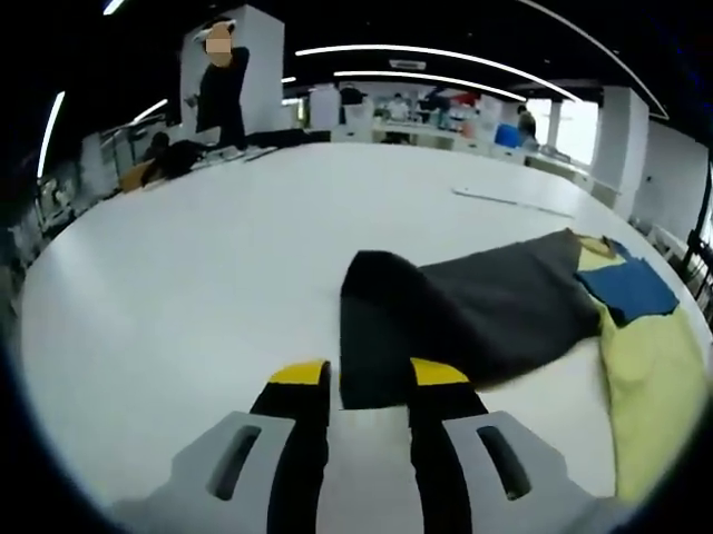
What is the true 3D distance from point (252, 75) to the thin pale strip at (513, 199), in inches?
112.6
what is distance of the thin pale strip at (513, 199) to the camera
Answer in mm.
386
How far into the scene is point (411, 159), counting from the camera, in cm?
63.7
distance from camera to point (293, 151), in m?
0.759
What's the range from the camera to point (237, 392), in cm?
10.7
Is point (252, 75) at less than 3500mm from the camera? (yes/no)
Yes
